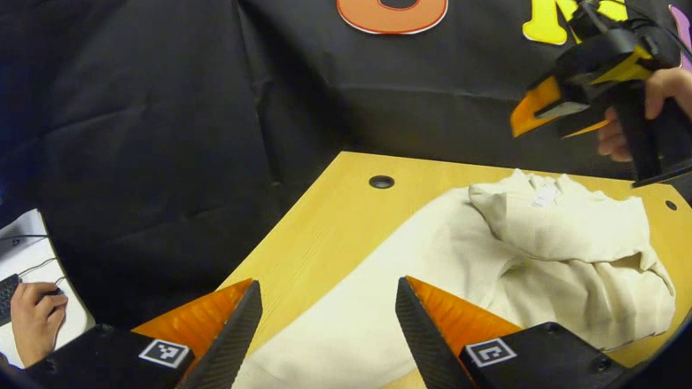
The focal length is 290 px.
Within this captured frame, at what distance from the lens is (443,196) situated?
1.632 ft

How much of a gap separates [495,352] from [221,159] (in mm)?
789

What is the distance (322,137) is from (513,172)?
52.8cm

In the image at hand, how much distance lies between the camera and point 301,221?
1.552 feet

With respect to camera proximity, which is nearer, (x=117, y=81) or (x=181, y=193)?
(x=117, y=81)

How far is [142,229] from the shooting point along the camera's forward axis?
0.632 m

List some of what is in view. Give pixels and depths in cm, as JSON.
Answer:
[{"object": "wooden desk", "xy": [337, 197], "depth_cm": 55.0}, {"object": "cream garment", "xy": [442, 267], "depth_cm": 35.7}]

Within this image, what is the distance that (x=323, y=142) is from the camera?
0.792m

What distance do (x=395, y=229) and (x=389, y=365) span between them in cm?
25.4

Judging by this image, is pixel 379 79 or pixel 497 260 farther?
pixel 379 79

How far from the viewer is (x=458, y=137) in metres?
0.644

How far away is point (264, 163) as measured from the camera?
827mm

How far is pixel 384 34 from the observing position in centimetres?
55.3

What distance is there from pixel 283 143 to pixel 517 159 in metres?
0.660

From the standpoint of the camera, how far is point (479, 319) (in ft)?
0.325

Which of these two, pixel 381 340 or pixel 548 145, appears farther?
pixel 548 145

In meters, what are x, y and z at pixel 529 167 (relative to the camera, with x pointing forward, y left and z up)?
(0.622, -0.476, 0.065)

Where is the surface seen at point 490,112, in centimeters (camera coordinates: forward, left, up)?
(57.9, -34.3, 21.1)
